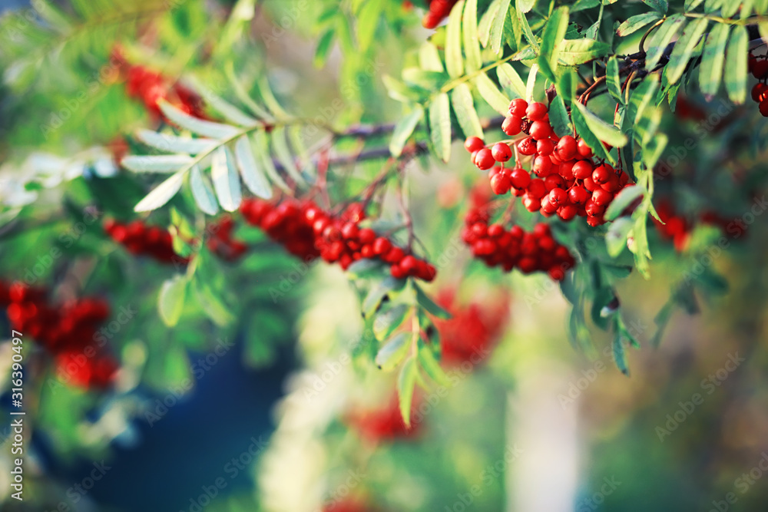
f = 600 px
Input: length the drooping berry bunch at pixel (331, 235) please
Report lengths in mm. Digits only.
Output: 100
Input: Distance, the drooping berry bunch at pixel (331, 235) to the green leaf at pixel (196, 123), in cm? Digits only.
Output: 8.7
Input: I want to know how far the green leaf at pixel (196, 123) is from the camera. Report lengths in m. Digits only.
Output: 0.296
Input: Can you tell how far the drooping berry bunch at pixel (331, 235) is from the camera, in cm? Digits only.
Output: 28.6
